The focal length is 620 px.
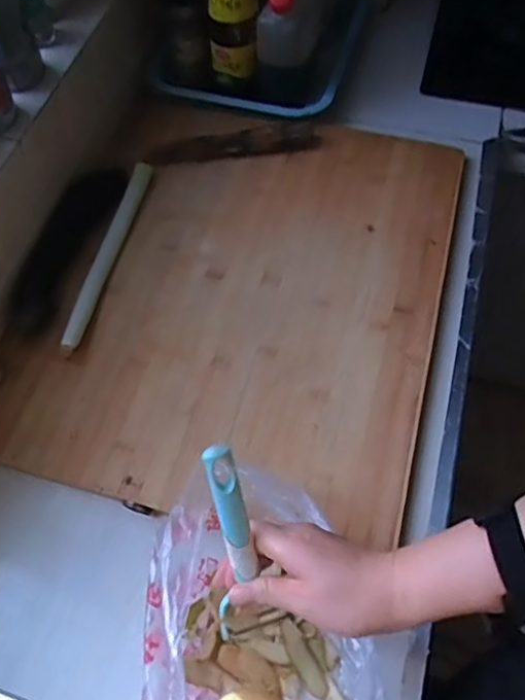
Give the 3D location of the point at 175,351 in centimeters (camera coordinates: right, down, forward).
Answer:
(-9.5, 0.2, 66.8)

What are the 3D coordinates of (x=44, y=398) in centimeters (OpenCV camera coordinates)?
(-23.0, 5.2, 64.2)

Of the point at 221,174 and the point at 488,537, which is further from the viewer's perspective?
the point at 221,174

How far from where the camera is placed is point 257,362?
668 millimetres

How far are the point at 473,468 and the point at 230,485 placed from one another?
1111 millimetres

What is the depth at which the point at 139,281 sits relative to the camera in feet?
2.315

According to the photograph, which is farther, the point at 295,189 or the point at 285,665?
the point at 295,189

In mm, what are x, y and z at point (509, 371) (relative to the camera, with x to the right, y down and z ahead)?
(482, 41, 1250)

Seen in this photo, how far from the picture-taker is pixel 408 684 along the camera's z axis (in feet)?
1.735

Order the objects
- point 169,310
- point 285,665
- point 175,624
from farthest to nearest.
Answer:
point 169,310 > point 285,665 > point 175,624

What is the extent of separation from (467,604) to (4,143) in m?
0.597

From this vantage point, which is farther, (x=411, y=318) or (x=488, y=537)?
(x=411, y=318)

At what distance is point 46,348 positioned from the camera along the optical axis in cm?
68.3

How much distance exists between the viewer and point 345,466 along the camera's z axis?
2.009ft

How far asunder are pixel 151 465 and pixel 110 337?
159 mm

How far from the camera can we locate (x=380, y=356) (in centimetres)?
67.3

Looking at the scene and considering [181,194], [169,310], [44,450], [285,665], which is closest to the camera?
[285,665]

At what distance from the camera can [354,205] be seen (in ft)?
2.531

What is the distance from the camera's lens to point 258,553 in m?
0.447

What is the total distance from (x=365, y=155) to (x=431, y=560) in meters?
0.562

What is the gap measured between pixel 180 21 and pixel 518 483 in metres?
1.156

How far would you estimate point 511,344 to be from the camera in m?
1.175

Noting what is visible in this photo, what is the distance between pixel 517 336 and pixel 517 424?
28.2 centimetres
